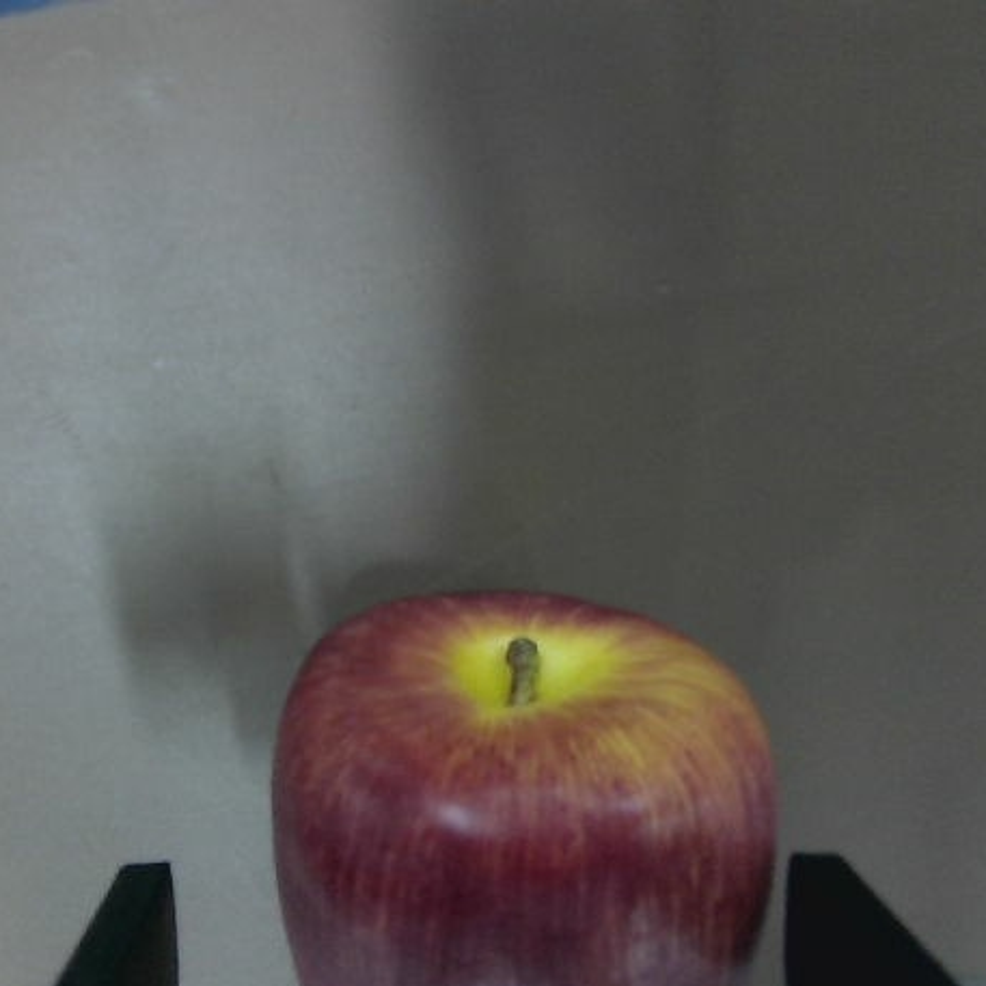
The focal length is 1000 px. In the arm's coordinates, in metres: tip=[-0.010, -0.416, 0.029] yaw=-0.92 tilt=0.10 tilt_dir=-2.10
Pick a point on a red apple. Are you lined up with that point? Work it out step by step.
Red apple: at (523, 788)
Where the gripper would land: (453, 777)
Gap right in the picture: about 0.003 m
Gap up in the picture: about 0.032 m
Picture right, in the arm's axes = (cos(yaw), sin(yaw)) = (cos(-0.92), sin(-0.92)) = (0.606, -0.796)
Picture up, in the arm's axes = (-sin(yaw), cos(yaw)) = (0.796, 0.606)
Move = gap right * picture right + gap up * picture up = 0.003 * (0.606, -0.796) + 0.032 * (0.796, 0.606) = (0.027, 0.017) m
Goal = tip + move = (-0.010, -0.416) + (0.027, 0.017) = (0.017, -0.399) m
Length of the move = sqrt(0.027^2 + 0.017^2) = 0.032 m
Lined up (within 0.02 m)? 0.032 >= 0.02, so no
